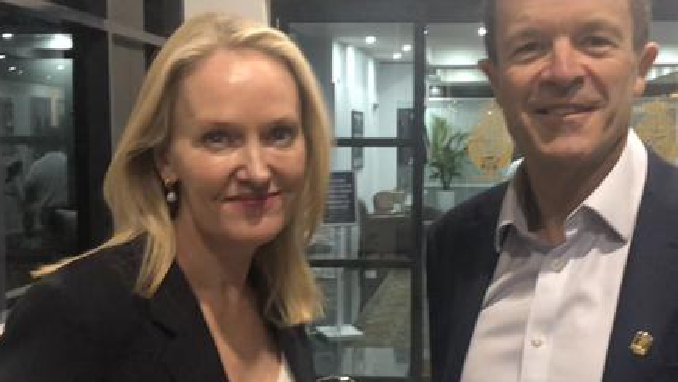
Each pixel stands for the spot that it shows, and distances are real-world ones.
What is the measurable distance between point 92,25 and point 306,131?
9.08 ft

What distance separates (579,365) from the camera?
43.7 inches

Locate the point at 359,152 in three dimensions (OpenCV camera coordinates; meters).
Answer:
(0.13, -0.25, 4.61)

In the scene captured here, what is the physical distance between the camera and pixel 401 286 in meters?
4.64

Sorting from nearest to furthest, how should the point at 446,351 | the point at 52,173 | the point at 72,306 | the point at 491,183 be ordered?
the point at 72,306 → the point at 446,351 → the point at 52,173 → the point at 491,183

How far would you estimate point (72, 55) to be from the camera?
13.0 feet

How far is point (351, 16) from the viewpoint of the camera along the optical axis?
445cm

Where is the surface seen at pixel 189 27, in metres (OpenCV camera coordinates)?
(-0.26, -0.29, 1.30)

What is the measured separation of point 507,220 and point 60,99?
3199 mm

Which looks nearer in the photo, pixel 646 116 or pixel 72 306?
pixel 72 306

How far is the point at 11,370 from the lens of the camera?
44.0 inches

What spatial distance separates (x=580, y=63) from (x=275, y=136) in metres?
0.54

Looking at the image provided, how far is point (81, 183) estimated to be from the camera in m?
4.07

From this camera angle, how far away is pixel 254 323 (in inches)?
58.6

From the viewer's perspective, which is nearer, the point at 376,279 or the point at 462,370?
the point at 462,370

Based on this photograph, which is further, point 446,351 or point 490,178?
point 490,178

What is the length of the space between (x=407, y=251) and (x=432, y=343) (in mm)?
3121

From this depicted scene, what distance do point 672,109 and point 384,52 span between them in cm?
182

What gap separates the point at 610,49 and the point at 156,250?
83 centimetres

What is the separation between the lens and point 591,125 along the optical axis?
112 centimetres

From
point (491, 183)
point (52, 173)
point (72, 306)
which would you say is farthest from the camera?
point (491, 183)

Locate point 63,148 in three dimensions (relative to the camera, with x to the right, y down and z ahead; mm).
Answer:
(-1457, -224, 3945)

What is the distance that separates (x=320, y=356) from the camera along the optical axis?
481 cm
